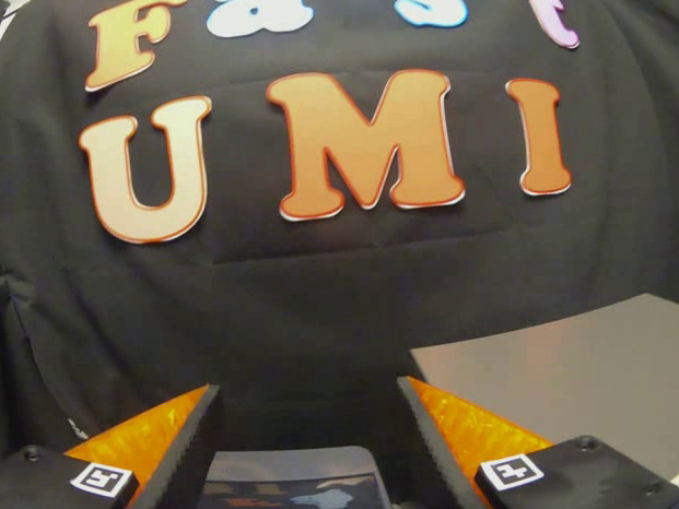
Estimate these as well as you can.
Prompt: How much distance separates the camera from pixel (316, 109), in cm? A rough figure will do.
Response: 61 cm

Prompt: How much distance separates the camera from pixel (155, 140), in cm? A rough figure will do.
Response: 60 cm

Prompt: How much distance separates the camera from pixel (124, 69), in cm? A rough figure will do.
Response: 56 cm

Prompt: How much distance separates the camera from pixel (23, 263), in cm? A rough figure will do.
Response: 57 cm

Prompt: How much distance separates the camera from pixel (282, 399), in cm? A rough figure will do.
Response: 75 cm

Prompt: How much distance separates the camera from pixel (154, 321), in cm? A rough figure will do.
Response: 69 cm

